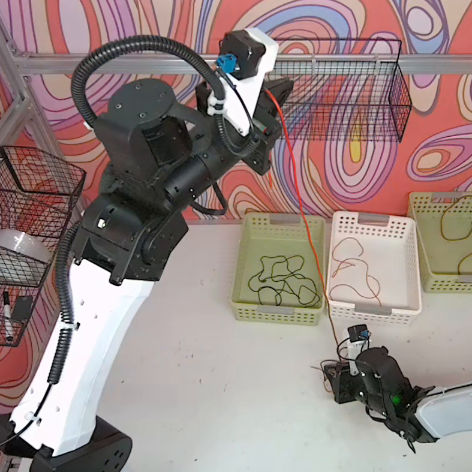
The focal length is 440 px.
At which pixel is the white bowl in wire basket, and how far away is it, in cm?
(26, 247), 74.5 cm
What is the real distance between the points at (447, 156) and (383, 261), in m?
0.320
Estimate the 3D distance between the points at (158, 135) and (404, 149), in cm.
89.1
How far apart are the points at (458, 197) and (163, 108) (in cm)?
105.4
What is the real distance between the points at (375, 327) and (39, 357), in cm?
77.6
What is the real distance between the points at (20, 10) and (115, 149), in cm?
72.7
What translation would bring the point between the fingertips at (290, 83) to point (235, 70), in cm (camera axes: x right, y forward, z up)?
-5.2, -12.0, -3.8
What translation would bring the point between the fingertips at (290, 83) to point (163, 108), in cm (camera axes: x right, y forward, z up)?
-10.8, -14.9, -8.2
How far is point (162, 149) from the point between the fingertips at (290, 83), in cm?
20.4
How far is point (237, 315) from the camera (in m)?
1.011
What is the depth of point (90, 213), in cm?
40.3
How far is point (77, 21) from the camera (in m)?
0.874
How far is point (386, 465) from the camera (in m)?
0.824
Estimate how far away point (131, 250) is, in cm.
38.4
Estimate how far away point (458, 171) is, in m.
1.180
